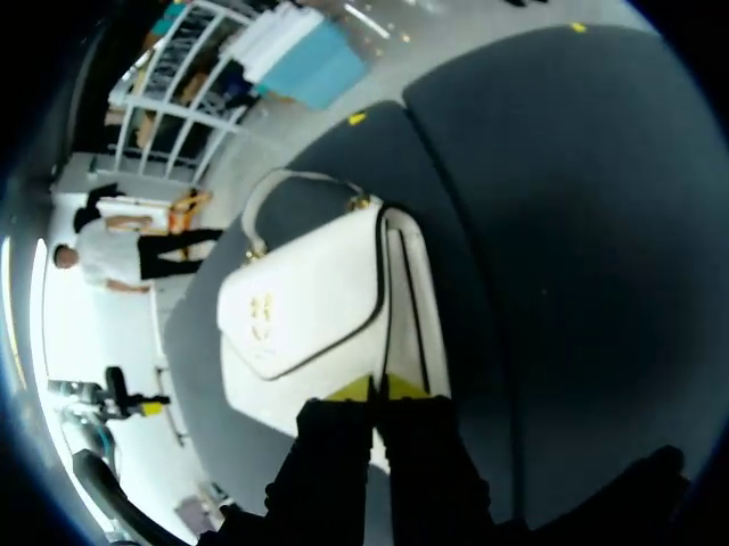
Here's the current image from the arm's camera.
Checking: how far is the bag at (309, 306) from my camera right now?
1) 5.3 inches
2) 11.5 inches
1
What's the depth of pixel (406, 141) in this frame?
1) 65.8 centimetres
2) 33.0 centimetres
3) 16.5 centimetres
3
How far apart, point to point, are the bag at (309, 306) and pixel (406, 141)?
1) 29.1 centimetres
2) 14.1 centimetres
2
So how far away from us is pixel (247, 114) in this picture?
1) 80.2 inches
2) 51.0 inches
1
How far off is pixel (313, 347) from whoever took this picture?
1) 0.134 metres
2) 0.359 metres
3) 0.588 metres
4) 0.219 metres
1
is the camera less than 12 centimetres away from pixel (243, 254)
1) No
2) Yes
1
